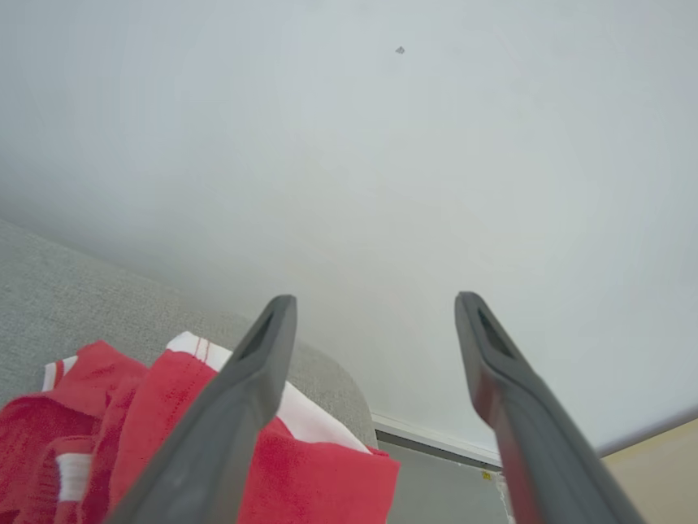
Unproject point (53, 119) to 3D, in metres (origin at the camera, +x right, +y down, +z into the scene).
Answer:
(-0.242, -0.116, 0.354)

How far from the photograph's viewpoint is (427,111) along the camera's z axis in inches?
13.70

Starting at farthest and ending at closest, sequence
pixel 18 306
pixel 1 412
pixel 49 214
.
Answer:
1. pixel 49 214
2. pixel 18 306
3. pixel 1 412

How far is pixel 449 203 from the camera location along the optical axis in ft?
1.318

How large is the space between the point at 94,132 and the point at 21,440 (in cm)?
28.0

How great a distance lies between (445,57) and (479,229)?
0.172 m

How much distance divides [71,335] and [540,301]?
18.61 inches

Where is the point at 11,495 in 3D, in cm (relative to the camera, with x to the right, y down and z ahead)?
(-12.6, 8.7, 14.8)

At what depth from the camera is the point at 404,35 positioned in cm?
31.4

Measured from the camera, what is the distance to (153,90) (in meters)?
0.341

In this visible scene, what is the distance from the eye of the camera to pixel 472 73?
32.9 cm

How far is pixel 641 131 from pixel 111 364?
44.9 centimetres

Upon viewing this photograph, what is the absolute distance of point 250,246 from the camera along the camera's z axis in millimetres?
433

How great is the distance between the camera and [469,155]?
37.1 cm

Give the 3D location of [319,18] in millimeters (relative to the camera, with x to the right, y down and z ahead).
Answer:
(-21, -178, 309)

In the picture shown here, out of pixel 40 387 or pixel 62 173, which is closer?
pixel 40 387

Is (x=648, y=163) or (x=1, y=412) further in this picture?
(x=648, y=163)

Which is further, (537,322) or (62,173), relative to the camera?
(537,322)

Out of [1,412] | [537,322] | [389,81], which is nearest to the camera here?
[1,412]

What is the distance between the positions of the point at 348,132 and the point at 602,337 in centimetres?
45.1

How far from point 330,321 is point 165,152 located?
0.255m

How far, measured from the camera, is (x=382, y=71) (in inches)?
12.95

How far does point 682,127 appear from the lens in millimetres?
347
